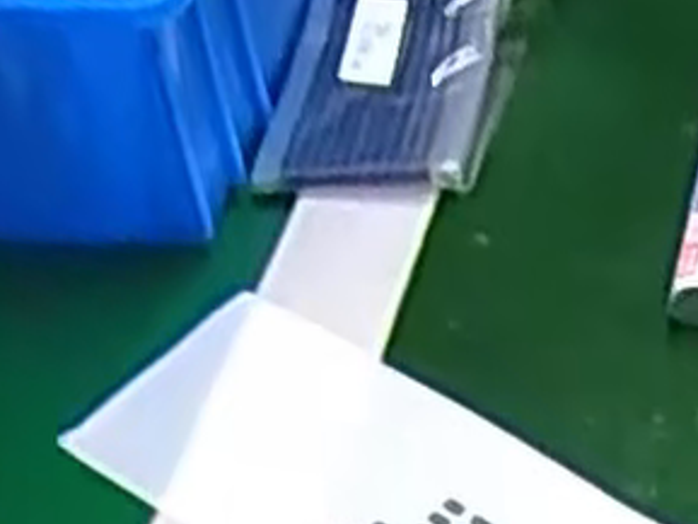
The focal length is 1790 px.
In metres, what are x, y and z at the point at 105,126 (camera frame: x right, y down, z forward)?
(-0.063, -0.035, 0.471)

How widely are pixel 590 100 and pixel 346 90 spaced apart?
7.2cm

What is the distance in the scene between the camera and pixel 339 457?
41.7 centimetres

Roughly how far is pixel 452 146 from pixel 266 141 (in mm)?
69

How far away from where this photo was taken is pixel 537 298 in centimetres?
45.4

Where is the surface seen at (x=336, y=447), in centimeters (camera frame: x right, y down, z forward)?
(-0.3, 4.4, 42.0)

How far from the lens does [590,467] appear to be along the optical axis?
0.405 m

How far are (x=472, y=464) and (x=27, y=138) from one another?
154 millimetres

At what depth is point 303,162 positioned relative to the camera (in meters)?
0.517

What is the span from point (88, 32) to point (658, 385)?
0.164 metres

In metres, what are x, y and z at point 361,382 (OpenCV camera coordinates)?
(0.003, 0.030, 0.438)

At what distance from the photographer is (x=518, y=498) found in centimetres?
40.2

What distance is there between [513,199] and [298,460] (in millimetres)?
104

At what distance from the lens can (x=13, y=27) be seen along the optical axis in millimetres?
452

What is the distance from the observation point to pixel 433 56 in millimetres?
526

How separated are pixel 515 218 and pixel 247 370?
8.4cm

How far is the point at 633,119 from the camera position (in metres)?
0.501

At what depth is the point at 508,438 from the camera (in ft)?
1.360
